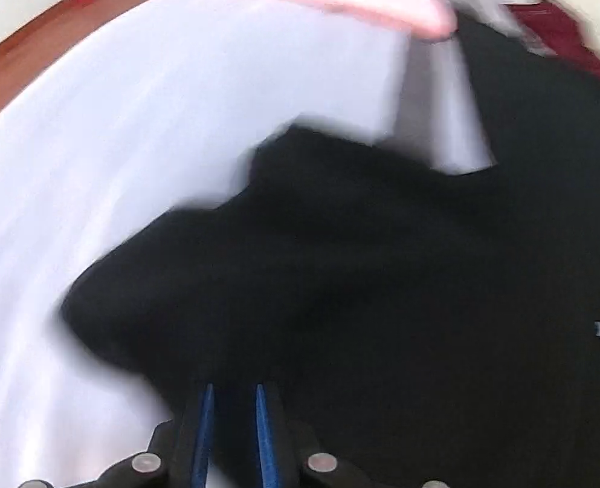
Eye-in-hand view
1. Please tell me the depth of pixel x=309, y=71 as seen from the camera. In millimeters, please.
about 276 millimeters
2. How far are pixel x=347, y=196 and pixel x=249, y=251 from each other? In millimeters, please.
about 63 millimeters
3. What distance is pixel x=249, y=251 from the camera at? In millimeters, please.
about 171 millimeters
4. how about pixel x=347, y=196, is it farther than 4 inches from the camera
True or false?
true
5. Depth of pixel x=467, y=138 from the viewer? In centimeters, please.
about 26.2 centimeters
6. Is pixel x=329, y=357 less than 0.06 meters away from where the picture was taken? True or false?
false
